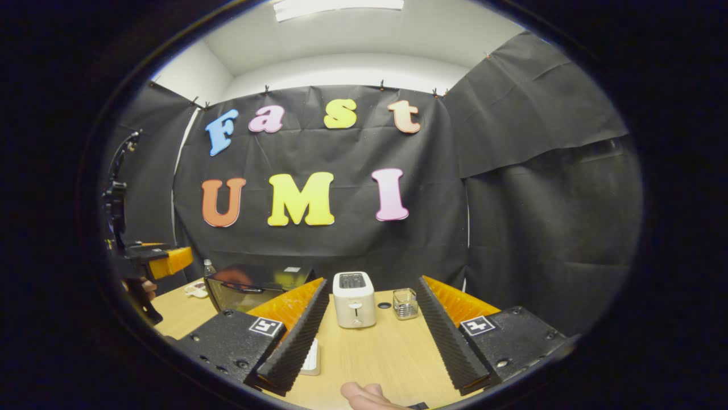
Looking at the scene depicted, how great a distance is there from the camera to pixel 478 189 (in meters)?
0.807

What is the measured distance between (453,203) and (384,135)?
574mm

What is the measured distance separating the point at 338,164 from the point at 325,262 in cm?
57.8

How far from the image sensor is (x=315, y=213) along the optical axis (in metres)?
0.892

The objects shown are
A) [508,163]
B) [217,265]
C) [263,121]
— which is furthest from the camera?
[263,121]

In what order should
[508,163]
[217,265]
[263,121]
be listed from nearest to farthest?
[508,163] < [217,265] < [263,121]

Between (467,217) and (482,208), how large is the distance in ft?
0.466

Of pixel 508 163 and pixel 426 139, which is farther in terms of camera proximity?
pixel 426 139

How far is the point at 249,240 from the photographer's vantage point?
80.7 cm

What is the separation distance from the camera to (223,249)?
74.7 cm

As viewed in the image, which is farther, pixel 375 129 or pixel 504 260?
pixel 375 129

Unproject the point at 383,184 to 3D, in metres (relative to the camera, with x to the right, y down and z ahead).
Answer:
(0.089, -0.145, 0.923)

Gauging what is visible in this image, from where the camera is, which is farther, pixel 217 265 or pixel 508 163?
pixel 217 265

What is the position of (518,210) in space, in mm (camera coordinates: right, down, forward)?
(638, 8, 561)

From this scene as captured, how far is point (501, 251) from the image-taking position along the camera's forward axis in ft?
2.125

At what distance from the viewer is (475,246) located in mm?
825

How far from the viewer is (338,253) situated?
879 mm

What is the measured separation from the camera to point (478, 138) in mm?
748

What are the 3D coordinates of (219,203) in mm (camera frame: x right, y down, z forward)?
(-821, -39, 778)

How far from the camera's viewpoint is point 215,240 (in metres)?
0.738

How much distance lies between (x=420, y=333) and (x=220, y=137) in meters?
1.507

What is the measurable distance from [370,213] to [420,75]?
128.7 cm

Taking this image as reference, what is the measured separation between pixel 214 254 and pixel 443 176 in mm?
1375
